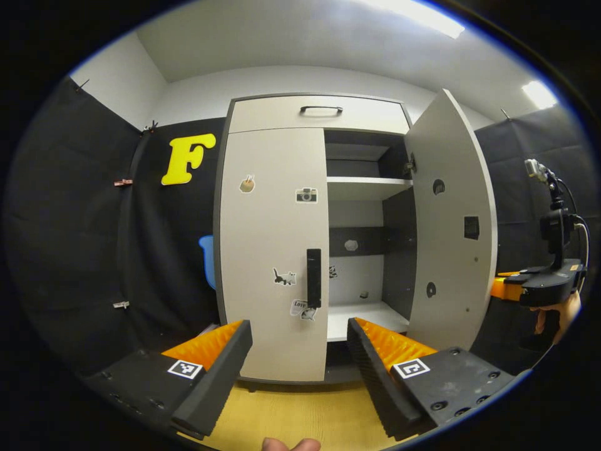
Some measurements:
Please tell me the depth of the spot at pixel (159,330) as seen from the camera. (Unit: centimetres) 74.8
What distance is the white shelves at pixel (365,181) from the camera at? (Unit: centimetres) 47.1
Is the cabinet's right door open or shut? Wide open
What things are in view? There is a cabinet with stickers, a yellow letter F, a blue shape, dark wall coverings, ceiling lights, gripper jaws and part of another device held by a hand.
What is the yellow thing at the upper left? It is a large letter F.
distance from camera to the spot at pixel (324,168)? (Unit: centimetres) 45.0
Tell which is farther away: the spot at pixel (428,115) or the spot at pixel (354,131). spot at pixel (354,131)
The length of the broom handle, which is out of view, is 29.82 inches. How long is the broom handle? The broom handle is 29.82 inches long.
